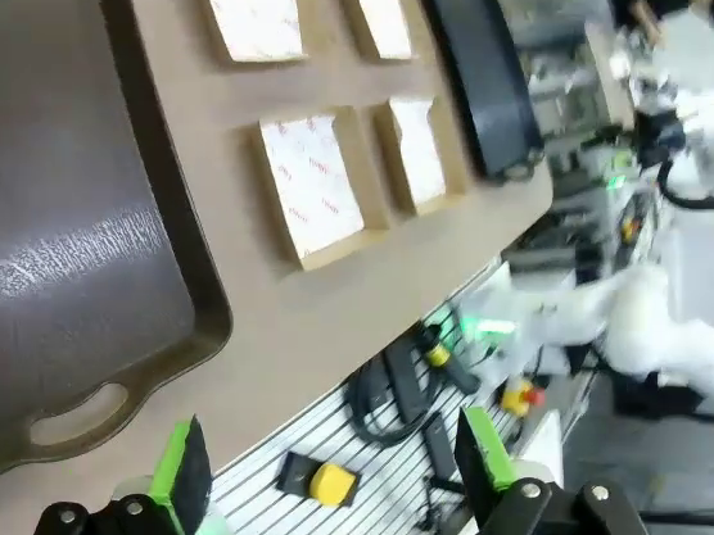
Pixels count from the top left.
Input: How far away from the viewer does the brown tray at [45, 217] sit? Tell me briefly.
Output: Looks like 27.6 centimetres.
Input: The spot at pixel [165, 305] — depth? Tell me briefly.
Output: Roughly 34.4 centimetres.
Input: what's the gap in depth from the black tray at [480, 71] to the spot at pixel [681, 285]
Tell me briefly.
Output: Around 120.8 centimetres deeper.
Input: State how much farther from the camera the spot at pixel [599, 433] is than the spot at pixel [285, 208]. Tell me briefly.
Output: About 313.8 centimetres further away.
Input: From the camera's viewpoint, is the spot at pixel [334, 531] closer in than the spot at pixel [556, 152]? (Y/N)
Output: Y
